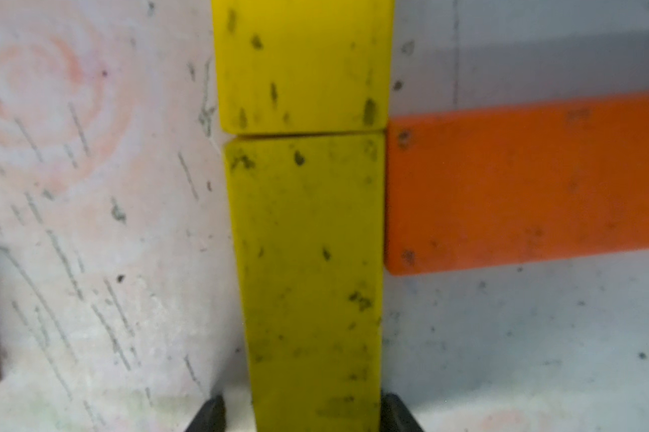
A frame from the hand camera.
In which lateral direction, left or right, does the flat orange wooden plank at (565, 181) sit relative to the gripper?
Hmm, right.
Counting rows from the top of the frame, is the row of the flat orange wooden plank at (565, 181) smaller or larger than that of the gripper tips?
The row number is smaller for the flat orange wooden plank at (565, 181).
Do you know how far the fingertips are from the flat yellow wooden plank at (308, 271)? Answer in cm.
Approximately 4.9 cm.
